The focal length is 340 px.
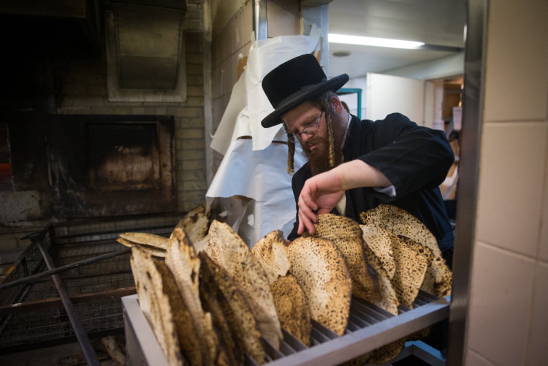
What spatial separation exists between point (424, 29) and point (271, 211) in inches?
105

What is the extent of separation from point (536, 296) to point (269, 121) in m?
1.15

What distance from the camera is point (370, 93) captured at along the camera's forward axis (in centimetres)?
521

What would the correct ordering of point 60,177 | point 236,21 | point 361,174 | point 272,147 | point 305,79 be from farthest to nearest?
1. point 60,177
2. point 236,21
3. point 272,147
4. point 305,79
5. point 361,174

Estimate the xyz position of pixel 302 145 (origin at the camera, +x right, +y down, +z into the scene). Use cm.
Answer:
(13, -17, 154)

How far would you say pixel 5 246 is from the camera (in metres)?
3.09

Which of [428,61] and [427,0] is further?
[428,61]

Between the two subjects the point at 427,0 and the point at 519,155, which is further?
the point at 427,0

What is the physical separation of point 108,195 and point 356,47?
3366 mm

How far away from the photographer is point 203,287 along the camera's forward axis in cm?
58

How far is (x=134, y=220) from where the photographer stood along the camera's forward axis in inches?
129

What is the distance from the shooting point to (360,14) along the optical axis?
2.97m

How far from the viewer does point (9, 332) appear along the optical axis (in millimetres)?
1732

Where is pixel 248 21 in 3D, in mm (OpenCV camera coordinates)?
(-174, -1084, 2312)

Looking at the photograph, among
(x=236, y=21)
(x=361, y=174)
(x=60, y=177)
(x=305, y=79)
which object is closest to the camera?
(x=361, y=174)

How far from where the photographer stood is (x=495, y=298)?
0.64m

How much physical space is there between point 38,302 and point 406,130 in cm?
173

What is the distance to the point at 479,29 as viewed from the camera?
0.62m

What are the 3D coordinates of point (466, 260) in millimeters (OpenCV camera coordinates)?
(379, 153, 678)

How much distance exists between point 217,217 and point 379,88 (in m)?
3.38

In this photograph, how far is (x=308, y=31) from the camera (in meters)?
2.14

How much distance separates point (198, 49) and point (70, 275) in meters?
2.36

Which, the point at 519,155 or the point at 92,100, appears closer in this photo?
the point at 519,155
